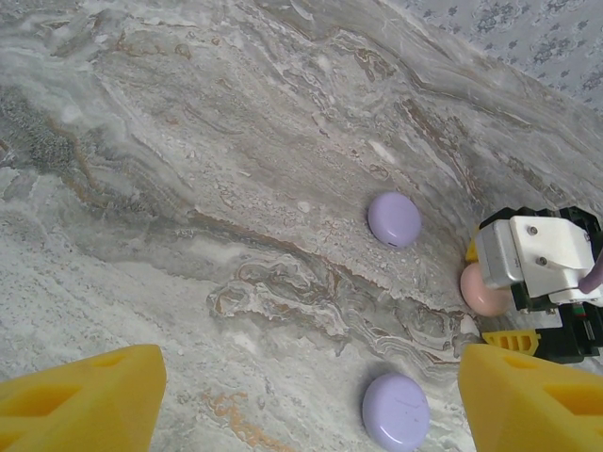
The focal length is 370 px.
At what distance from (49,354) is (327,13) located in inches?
15.97

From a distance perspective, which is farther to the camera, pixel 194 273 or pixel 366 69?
pixel 366 69

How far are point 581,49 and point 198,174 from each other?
0.591 m

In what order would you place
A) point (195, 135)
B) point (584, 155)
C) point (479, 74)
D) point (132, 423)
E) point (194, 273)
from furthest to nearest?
point (584, 155) > point (479, 74) > point (195, 135) > point (194, 273) > point (132, 423)

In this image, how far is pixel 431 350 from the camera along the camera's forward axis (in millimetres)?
295

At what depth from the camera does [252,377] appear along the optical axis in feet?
0.762

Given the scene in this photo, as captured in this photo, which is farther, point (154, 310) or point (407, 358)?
point (407, 358)

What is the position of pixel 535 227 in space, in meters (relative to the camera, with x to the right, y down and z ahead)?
(0.166, 0.001, 0.257)

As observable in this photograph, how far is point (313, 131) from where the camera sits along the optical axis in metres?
0.332

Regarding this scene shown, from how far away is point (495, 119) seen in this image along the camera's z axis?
0.467 meters

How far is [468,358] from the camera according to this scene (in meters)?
0.085

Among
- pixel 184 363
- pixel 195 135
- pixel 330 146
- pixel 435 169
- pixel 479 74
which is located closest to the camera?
pixel 184 363

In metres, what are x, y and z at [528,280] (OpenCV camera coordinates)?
(0.160, 0.038, 0.256)

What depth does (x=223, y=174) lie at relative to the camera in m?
0.277

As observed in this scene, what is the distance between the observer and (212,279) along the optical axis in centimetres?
24.5

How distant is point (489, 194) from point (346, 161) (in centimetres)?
18.2

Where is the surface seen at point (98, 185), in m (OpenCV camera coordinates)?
(-0.130, -0.027, 0.237)

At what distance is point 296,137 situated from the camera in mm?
321

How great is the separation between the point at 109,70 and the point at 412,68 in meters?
0.327

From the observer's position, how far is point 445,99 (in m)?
0.438

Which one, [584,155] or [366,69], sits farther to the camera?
[584,155]

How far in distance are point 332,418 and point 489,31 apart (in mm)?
540

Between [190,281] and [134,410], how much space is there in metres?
0.163
